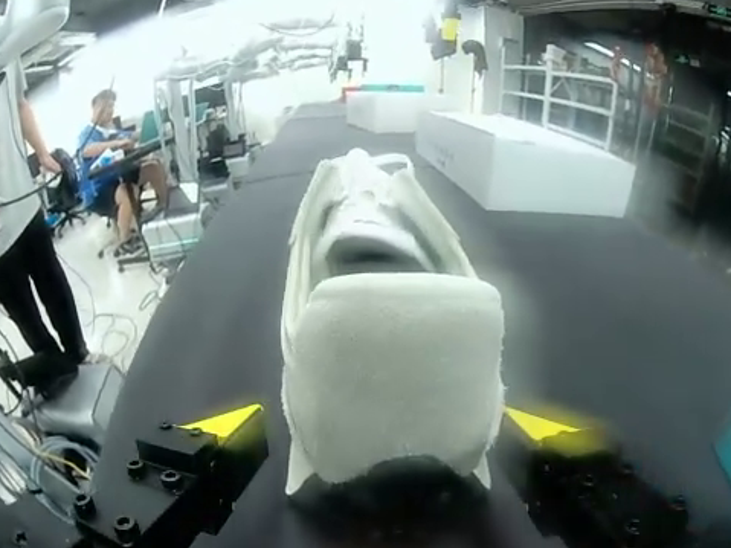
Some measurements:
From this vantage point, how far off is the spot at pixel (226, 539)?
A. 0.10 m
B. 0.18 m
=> A
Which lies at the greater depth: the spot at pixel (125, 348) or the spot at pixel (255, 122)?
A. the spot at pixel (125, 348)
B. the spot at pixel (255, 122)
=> B
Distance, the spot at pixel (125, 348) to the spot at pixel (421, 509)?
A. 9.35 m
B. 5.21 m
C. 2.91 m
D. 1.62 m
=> D
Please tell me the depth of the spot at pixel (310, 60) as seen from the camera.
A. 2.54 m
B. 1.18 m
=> A
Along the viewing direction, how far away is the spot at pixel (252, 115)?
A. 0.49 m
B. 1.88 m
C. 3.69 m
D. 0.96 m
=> C
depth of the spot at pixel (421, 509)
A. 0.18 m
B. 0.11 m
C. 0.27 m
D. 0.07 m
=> B
